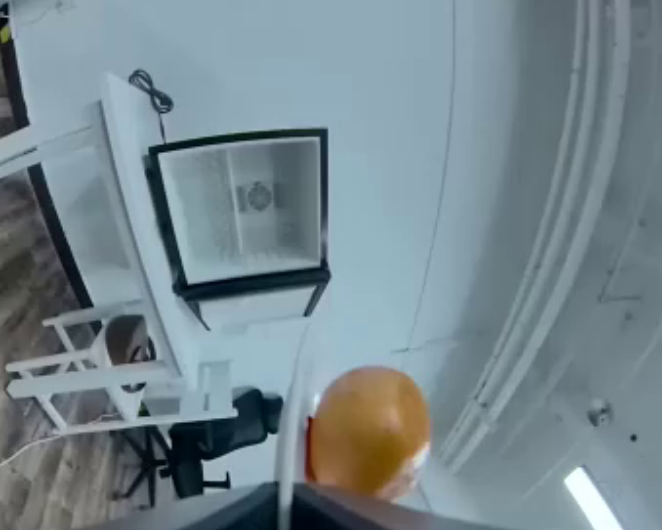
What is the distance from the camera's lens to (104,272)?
127.7 cm

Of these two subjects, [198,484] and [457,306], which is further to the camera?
[457,306]

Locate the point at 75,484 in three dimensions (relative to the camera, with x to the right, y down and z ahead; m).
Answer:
(-1.158, 0.935, 0.779)

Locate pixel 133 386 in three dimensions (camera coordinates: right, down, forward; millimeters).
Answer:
(-789, 456, 943)

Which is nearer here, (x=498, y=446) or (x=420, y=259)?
(x=420, y=259)

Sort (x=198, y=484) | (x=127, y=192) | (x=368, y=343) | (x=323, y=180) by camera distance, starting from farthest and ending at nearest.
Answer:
(x=368, y=343) > (x=198, y=484) > (x=323, y=180) > (x=127, y=192)

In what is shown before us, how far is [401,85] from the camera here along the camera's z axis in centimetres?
144.4

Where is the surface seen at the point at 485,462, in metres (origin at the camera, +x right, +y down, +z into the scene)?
(1.644, 1.875, 2.409)

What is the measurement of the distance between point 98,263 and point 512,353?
8.877 ft

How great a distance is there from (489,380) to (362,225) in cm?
159.3

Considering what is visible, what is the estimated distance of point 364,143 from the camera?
1513 mm

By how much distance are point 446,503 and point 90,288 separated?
351.3 cm

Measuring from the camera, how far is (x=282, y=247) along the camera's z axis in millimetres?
1051

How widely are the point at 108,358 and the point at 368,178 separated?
4.786 ft

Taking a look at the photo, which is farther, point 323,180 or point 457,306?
point 457,306

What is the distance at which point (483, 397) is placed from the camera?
2176mm

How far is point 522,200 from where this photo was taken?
195.9 cm

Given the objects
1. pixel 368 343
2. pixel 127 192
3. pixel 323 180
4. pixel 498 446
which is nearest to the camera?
pixel 127 192

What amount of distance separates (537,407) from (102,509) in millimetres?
3241

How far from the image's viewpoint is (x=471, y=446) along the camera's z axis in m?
2.283

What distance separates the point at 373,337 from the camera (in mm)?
2077

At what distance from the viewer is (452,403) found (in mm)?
2713

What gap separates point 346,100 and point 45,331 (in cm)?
175.5
